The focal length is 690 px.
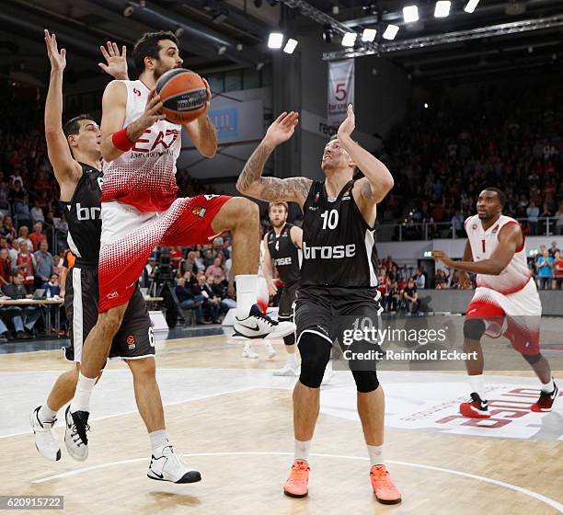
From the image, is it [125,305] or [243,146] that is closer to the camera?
[125,305]

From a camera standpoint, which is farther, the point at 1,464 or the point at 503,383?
the point at 503,383

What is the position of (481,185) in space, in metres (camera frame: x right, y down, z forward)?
(7.78, -2.81, 26.88)

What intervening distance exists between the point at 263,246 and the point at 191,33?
13.0 meters

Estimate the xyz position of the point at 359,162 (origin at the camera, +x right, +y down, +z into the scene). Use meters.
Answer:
(0.43, -0.52, 3.79)

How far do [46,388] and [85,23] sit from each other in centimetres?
1636

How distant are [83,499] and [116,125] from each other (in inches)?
77.8

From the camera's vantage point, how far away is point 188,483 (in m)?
3.81

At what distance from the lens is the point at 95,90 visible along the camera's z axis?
26.0 meters

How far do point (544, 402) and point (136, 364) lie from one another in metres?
3.87

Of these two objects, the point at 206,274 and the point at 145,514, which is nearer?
the point at 145,514

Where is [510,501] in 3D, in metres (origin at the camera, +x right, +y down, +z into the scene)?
(1.18, 1.26, 3.57)

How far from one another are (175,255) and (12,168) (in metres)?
5.26

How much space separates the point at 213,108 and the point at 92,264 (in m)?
20.6

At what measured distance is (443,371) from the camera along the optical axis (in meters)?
8.98

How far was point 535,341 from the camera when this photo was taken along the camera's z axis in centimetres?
606

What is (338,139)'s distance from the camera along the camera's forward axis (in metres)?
3.92

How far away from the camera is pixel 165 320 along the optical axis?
15492 mm

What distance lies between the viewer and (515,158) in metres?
27.8

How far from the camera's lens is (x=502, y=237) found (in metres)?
5.96

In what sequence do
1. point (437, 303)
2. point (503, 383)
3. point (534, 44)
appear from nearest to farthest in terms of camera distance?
point (503, 383) < point (437, 303) < point (534, 44)

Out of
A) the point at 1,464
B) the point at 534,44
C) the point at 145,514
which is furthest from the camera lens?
the point at 534,44

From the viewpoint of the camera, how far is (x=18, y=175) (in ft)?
59.0
